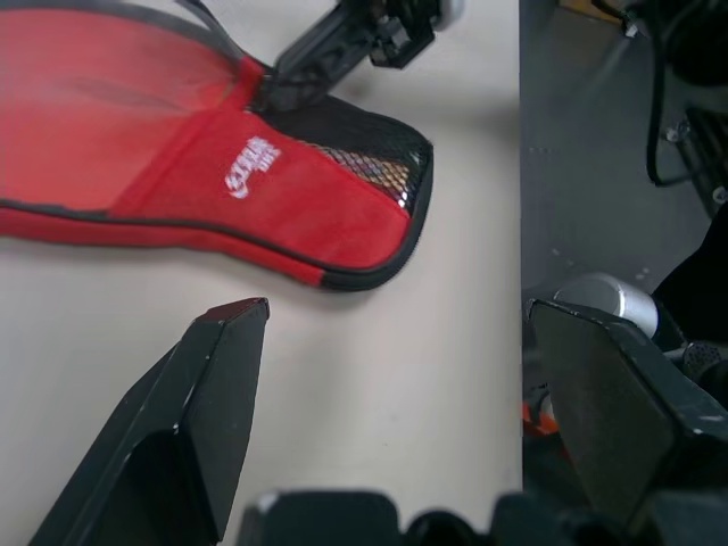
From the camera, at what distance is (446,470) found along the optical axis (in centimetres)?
16.2

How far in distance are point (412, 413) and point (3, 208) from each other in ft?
0.56

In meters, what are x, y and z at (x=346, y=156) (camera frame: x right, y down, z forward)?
(-0.008, -0.056, 0.208)

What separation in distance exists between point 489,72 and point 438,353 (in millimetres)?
248

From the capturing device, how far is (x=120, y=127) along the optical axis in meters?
0.21

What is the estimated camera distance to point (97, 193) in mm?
178

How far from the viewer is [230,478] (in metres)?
0.07

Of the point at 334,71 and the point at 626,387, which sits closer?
the point at 626,387

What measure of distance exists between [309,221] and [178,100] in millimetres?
101

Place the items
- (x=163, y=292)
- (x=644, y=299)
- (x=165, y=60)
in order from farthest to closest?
1. (x=644, y=299)
2. (x=165, y=60)
3. (x=163, y=292)

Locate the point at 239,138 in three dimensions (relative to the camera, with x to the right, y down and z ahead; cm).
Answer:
(-5.6, -6.2, 20.2)

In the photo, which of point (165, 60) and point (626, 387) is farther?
point (165, 60)

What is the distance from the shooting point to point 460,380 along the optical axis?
184 millimetres

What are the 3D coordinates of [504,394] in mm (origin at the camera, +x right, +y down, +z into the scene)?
(58, 49, 185)

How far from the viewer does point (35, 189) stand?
0.17 meters

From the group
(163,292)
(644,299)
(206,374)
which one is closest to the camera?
(206,374)

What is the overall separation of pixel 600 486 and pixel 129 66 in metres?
0.27

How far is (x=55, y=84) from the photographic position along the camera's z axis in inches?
8.57

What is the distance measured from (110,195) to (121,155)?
0.080ft

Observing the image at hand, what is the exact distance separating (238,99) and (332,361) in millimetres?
142

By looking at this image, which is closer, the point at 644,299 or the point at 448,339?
the point at 448,339

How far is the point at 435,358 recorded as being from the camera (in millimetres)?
188

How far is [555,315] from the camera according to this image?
0.10 m
